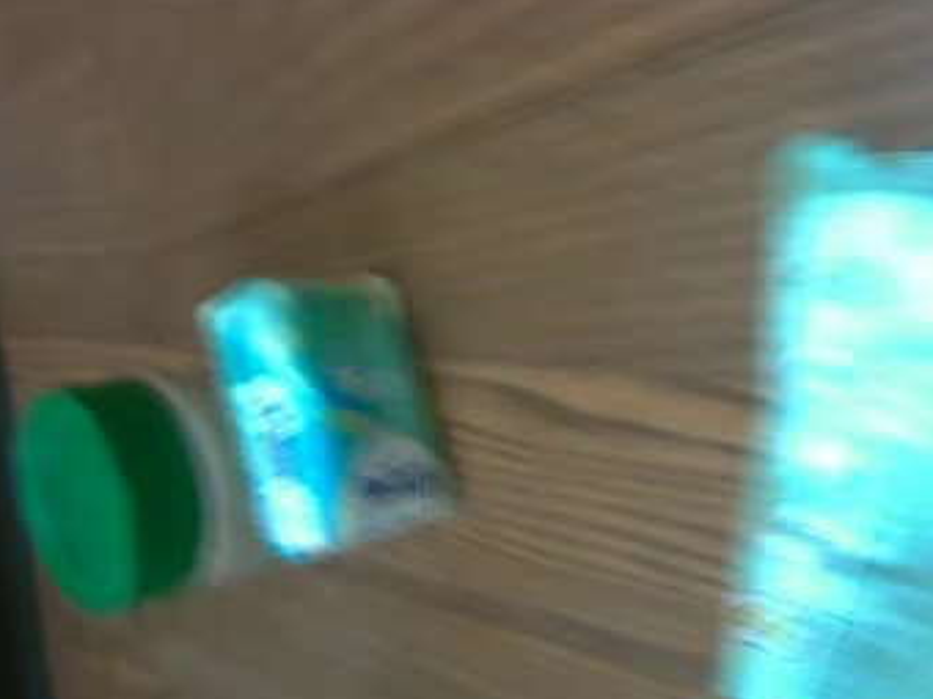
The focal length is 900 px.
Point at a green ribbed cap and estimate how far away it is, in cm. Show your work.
Pixel: (103, 460)
Edges: (88, 386), (132, 604)
Apparent size = sqrt((132 - 88)**2 + (604 - 386)**2) = 222 px
Actual size ~ 6.1 cm
Depth = focal length * actual size / apparent size = 900 * 6.1 / 222 = 24.7 cm
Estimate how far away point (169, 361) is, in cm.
36.5
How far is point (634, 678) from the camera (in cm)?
24.9
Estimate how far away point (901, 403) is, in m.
0.167
